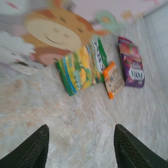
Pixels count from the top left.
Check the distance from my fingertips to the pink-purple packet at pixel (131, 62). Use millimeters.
402 millimeters
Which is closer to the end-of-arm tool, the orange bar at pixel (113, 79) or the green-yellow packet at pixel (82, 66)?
The green-yellow packet
